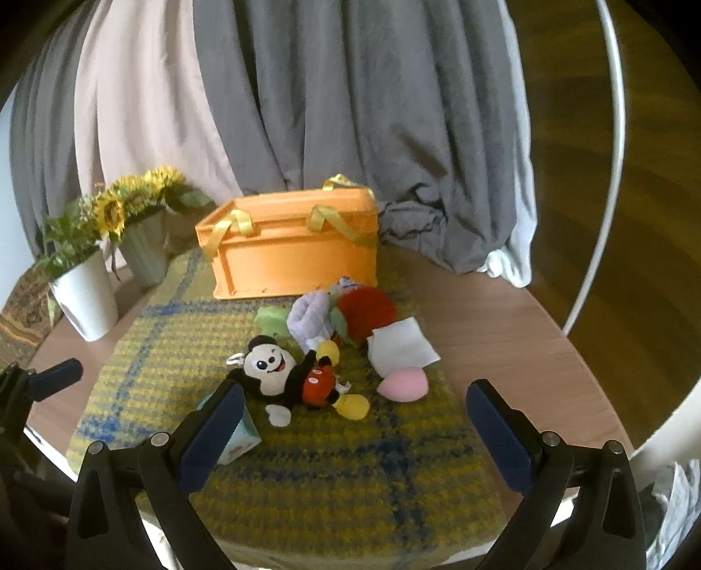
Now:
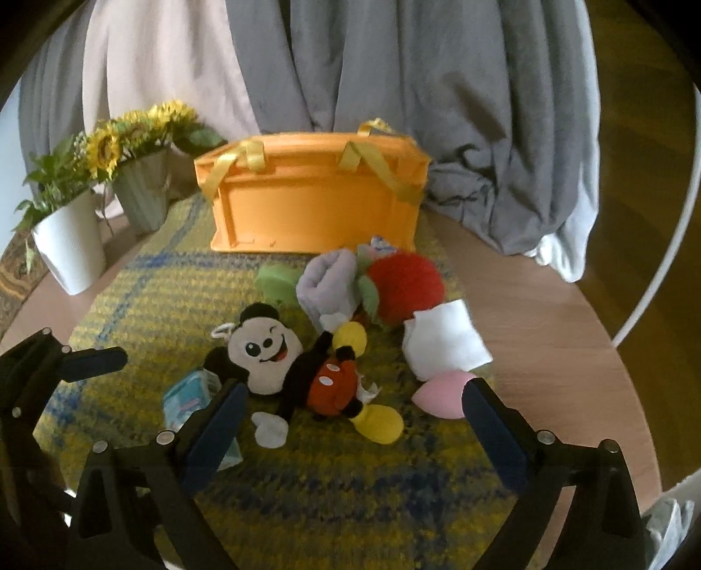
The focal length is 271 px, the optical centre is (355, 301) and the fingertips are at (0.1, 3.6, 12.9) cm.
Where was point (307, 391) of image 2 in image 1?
[301, 388]
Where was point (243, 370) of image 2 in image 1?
[256, 380]
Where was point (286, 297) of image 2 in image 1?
[280, 330]
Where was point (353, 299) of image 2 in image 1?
[329, 327]
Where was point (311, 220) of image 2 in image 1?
[292, 269]
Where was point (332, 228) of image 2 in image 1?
[309, 274]
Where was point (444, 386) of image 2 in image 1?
[401, 379]
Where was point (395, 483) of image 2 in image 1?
[370, 449]
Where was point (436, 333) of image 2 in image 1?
[392, 343]
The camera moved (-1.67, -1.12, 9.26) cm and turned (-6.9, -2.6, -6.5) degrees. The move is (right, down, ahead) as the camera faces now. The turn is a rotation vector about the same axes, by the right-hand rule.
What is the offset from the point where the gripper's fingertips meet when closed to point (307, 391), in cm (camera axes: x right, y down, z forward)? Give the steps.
In image 1: (301, 388)
Lens distortion: small
Corrected for the turn = (301, 388) rotated by (6.9, 2.6, 6.5) degrees = (308, 347)
Parallax in y = 347 - 391 = -44 px
Pixels from centre = 347 - 301 = 46 px
Depth = (focal length * move down - pixels from centre * move ahead) / parallax = (271 * (-1.12) - 46 * 9.26) / (-44) = (-303.52 - 425.96) / (-44) = -729.48 / (-44) = 16.6 cm
Right of the camera ≈ -3.1 cm
Down from the camera ≈ 5.8 cm
Offset = (right, down, depth) - fingertips = (-3.1, 5.8, 16.6) - (0.1, 3.6, 12.9) = (-3.2, 2.2, 3.7) cm
Would closing now pinch that exact spot? no
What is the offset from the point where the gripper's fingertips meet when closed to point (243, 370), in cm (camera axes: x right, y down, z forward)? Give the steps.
In image 1: (256, 380)
Lens distortion: small
Corrected for the turn = (256, 380) rotated by (6.9, 2.6, 6.5) degrees = (266, 334)
Parallax in y = 334 - 370 = -36 px
Pixels from centre = 334 - 301 = 33 px
Depth = (focal length * move down - pixels from centre * move ahead) / parallax = (271 * (-1.12) - 33 * 9.26) / (-36) = (-303.52 - 305.58) / (-36) = -609.1 / (-36) = 16.9 cm
Right of the camera ≈ -7.6 cm
Down from the camera ≈ 4.7 cm
Offset = (right, down, depth) - fingertips = (-7.6, 4.7, 16.9) - (0.1, 3.6, 12.9) = (-7.7, 1.1, 4.0) cm
Would closing now pinch that exact spot? no
